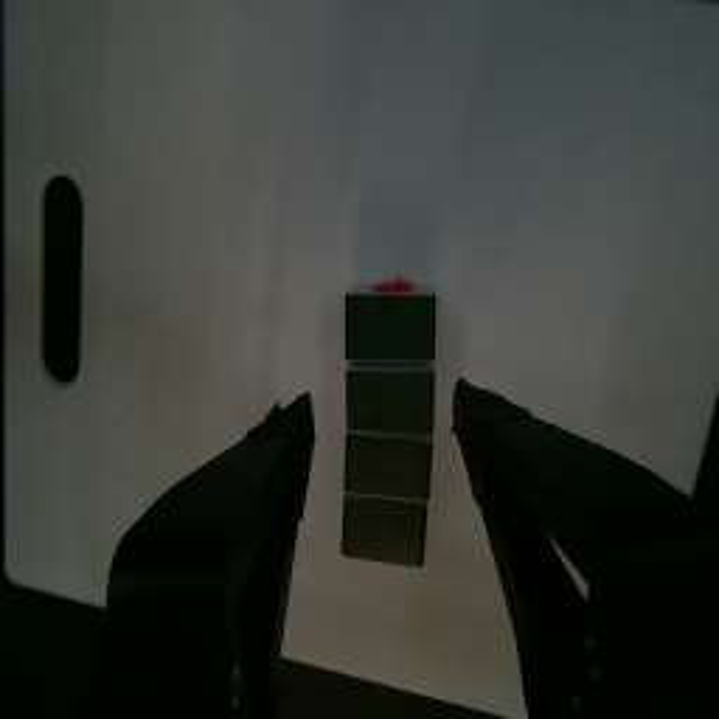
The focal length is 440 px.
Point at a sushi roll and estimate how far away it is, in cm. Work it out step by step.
Position in the image: (388, 459)
Edges: (348, 465), (429, 469)
Apparent size = sqrt((429 - 348)^2 + (469 - 465)^2) = 81 px
Physical size ≈ 3.4 cm
Depth = focal length * physical size / apparent size = 440 * 3.4 / 81 = 18.5 cm
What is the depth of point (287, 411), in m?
0.127
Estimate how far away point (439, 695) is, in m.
0.239
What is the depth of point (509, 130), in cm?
19.9
